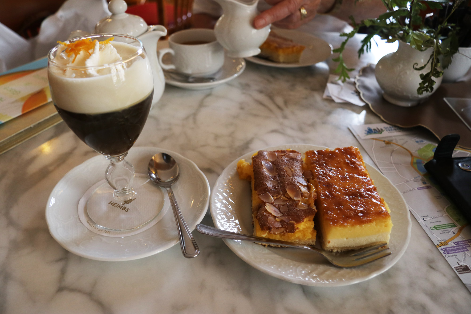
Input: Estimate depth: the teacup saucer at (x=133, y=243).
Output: Roughly 30.1 cm.
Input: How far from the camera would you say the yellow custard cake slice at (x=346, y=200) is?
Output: Roughly 31.5 cm.
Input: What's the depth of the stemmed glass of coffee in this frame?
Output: Roughly 29.6 cm.
